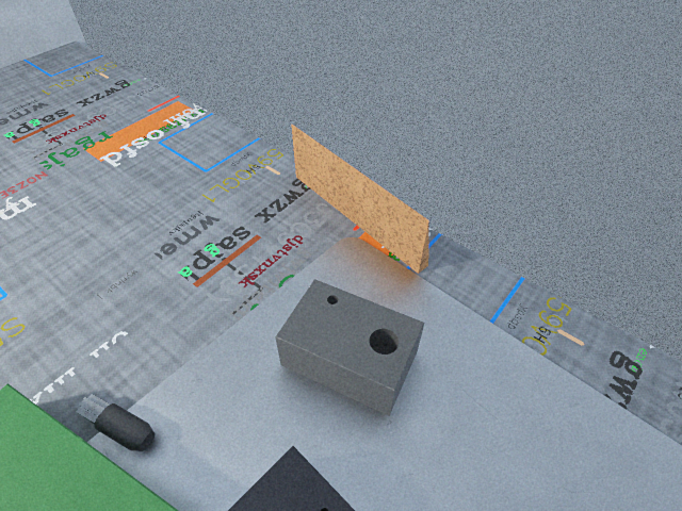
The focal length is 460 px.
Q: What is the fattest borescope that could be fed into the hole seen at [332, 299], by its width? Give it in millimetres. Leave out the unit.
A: 7
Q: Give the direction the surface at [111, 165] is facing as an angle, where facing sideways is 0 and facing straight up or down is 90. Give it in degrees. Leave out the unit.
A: 90
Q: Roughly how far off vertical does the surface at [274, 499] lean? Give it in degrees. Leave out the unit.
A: 90
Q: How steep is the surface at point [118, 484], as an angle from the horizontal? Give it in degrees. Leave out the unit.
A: 0
